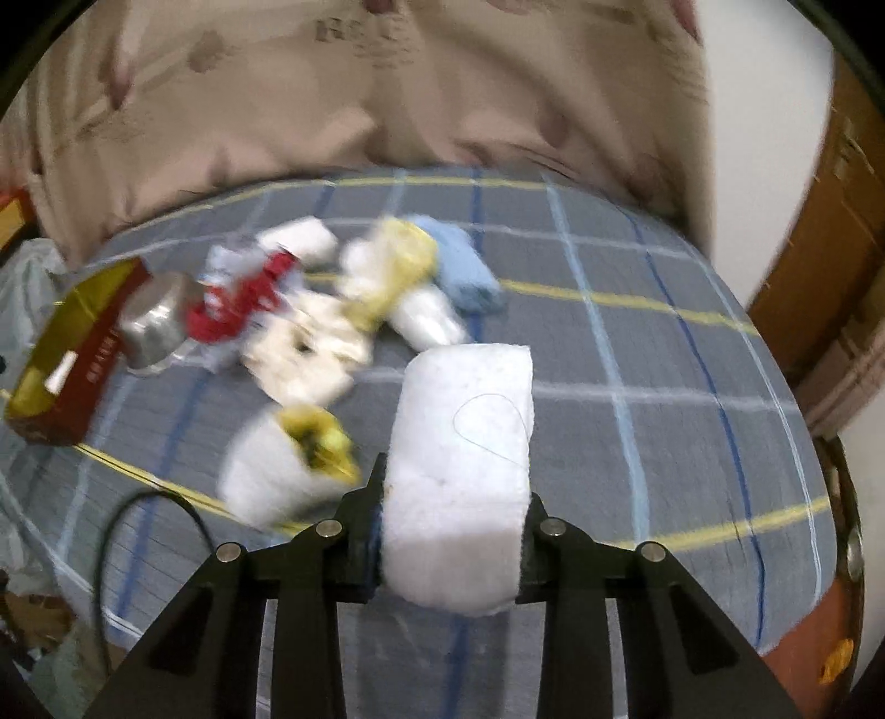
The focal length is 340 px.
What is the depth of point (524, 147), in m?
0.42
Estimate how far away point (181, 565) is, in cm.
13.4
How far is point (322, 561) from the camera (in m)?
0.07
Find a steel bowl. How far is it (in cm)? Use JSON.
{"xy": [152, 323], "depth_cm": 21.9}
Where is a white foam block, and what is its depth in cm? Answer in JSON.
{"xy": [456, 485], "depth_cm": 8.4}
